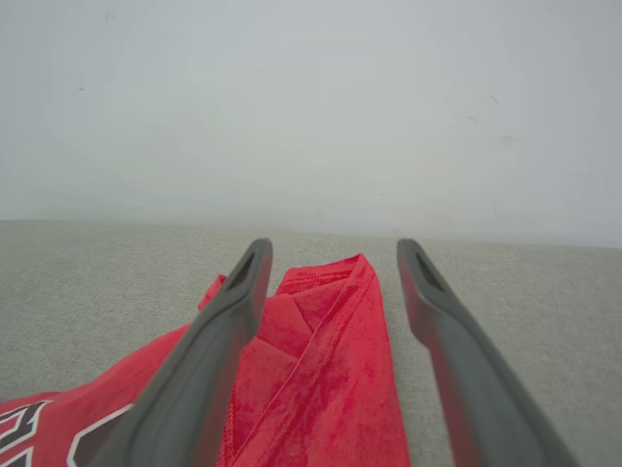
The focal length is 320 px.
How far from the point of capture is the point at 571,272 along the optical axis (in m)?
0.290

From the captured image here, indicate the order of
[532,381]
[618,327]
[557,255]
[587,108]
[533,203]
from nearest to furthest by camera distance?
[532,381], [618,327], [557,255], [587,108], [533,203]

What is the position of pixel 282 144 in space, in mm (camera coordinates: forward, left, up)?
(490, 44, 138)

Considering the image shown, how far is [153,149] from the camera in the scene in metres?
0.548

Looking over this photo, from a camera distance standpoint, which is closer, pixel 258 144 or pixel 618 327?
pixel 618 327

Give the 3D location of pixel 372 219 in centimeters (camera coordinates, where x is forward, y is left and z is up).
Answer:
(52.6, -10.4, 2.4)

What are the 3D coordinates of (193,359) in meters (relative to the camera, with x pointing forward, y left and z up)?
(0.067, 0.024, -0.026)

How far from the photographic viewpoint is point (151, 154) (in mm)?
555

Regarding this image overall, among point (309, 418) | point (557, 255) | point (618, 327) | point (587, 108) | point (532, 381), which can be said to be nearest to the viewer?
point (309, 418)

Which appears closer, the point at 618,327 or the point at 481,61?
the point at 618,327

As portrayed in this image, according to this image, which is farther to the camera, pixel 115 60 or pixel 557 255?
pixel 115 60

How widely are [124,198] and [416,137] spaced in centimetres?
54.6

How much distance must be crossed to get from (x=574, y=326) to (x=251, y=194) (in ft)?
1.539

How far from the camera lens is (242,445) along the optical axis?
156mm

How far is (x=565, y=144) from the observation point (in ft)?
1.293

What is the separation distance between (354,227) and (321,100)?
213 mm

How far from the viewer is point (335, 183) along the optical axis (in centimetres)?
50.6

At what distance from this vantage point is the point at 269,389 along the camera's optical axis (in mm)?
171

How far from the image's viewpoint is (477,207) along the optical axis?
472 millimetres

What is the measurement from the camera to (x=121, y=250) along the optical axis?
384mm

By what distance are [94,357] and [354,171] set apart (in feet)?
1.264

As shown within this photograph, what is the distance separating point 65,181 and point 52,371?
537 millimetres

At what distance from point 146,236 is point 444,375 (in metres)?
0.422
